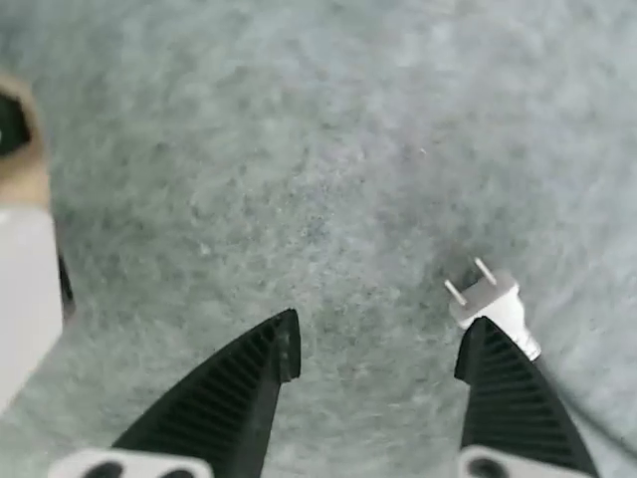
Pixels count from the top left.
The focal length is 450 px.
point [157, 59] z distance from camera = 122 millimetres
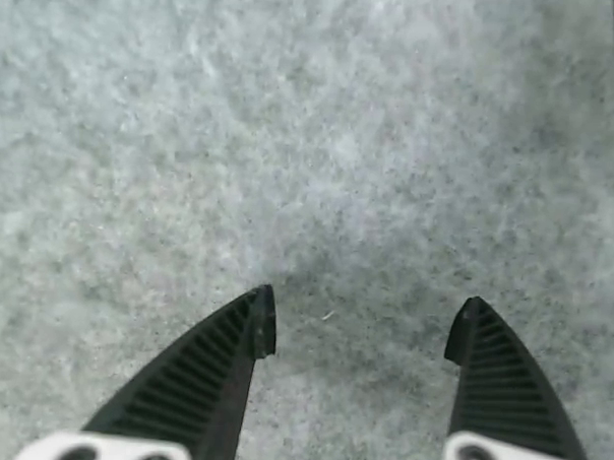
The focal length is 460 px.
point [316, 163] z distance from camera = 122 millimetres
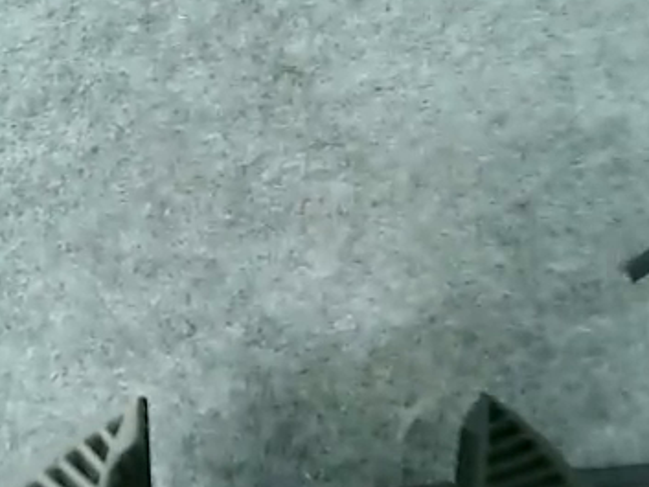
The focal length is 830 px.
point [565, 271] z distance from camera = 182 millimetres
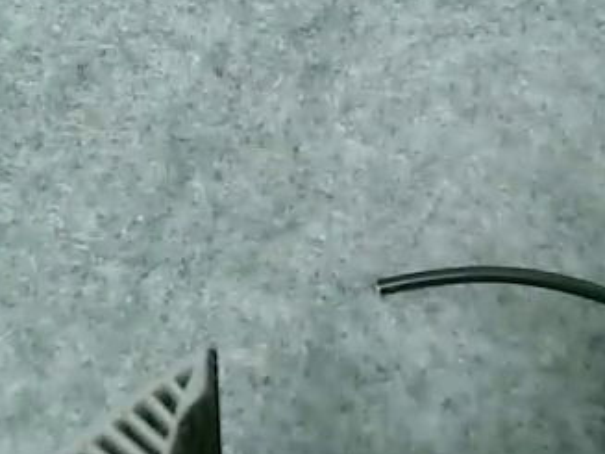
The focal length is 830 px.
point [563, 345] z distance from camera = 170 millimetres
